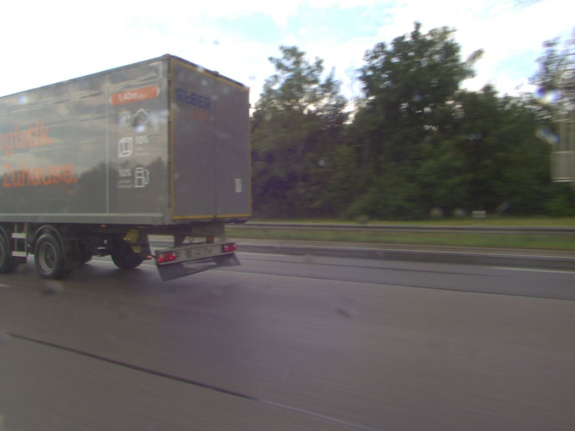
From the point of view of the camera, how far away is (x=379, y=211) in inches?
1168

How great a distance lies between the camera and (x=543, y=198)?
28.4 m

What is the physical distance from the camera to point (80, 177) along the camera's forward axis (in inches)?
334

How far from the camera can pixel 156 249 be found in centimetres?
1036

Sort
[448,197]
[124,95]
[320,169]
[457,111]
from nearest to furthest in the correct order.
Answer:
1. [124,95]
2. [448,197]
3. [457,111]
4. [320,169]

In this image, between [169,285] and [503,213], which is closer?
[169,285]

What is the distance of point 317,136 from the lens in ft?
122

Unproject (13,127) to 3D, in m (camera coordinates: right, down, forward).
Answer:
(-6.24, -1.94, 9.61)

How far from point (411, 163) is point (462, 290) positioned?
23.3 meters

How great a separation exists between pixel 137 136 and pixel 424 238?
1469 cm

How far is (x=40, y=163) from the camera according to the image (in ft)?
30.2

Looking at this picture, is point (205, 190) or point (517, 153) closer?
point (205, 190)

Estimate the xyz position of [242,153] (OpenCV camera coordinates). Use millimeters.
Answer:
(-791, -1056, 7666)

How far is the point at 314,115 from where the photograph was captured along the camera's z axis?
35814 millimetres

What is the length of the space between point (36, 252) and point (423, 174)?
24.7m

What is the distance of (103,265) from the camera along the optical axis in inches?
331

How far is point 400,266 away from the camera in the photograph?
11.5m

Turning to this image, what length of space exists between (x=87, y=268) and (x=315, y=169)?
25.1 m

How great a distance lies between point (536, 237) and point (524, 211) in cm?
1302

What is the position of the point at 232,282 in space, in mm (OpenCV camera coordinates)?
(-1078, 1257, 8510)

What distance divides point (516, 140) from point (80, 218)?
1209 inches

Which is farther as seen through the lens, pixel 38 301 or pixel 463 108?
pixel 463 108

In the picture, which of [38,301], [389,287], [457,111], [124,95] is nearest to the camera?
[38,301]
